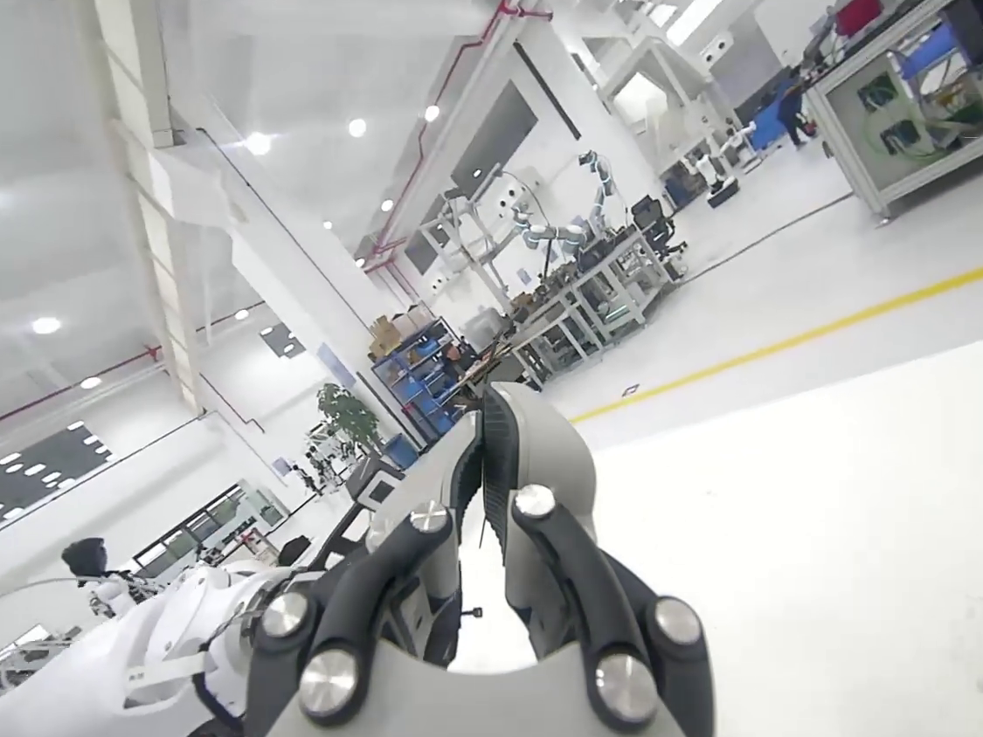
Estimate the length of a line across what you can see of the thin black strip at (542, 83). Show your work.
Actual size ~ 169.8 cm
Opposite edges: (515, 42), (579, 139)
Size in pixels = sqrt((579 - 515)**2 + (139 - 42)**2) = 116 px
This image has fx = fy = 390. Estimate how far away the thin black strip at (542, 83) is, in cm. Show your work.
Depth = focal length * actual size / size in pixels = 390 * 169.8 / 116 = 570.9 cm
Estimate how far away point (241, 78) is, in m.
4.432
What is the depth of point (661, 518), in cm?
50.7
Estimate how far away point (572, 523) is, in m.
0.080
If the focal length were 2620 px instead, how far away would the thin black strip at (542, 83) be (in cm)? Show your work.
Depth = focal length * actual size / size in pixels = 2620 * 169.8 / 116 = 3835.1 cm
